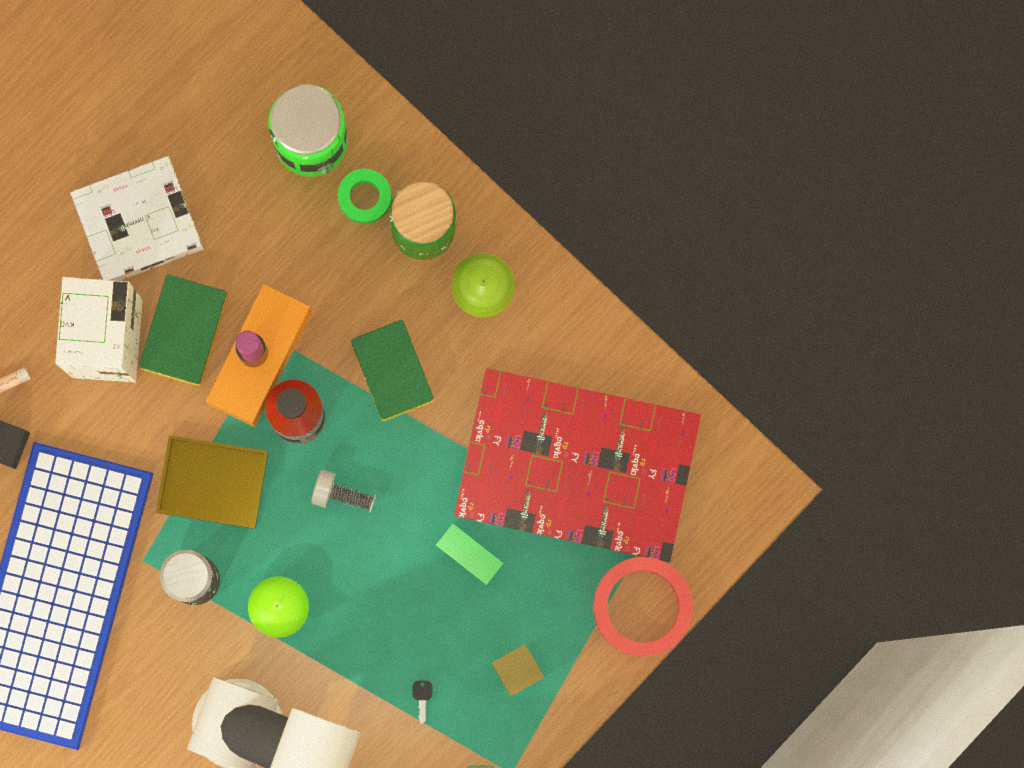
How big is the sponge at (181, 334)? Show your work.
True size ≈ 10.5 cm
Endpoints: (169, 377), (197, 283)
Apparent size = √((197 − 169)² + (377 − 283)²) = 98 px
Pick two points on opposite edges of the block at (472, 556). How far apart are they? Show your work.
True size ≈ 6.7 cm
Endpoints: (444, 534), (494, 574)
Apparent size = √((494 − 444)² + (574 − 534)²) = 64 px
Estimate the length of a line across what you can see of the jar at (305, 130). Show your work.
True size ≈ 7.6 cm
Endpoints: (271, 137), (344, 123)
Apparent size = √((344 − 271)² + (137 − 123)²) = 74 px
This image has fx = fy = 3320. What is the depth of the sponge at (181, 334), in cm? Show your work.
Depth = focal length × true size / apparent size = 3320 × 10.5 / 98 = 355.7 cm
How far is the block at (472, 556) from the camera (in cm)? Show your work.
Depth = focal length × true size / apparent size = 3320 × 6.7 / 64 = 347.6 cm
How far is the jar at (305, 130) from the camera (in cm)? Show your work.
Depth = focal length × true size / apparent size = 3320 × 7.6 / 74 = 341.0 cm
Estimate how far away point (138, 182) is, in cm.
351.0
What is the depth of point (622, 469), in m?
3.503
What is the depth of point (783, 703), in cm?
438.5
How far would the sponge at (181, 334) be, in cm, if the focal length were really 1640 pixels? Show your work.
Depth = focal length × true size / apparent size = 1640 × 10.5 / 98 = 175.7 cm
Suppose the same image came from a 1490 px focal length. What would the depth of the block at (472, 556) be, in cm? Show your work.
Depth = focal length × true size / apparent size = 1490 × 6.7 / 64 = 156.0 cm
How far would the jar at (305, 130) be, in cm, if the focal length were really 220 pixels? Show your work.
Depth = focal length × true size / apparent size = 220 × 7.6 / 74 = 22.6 cm
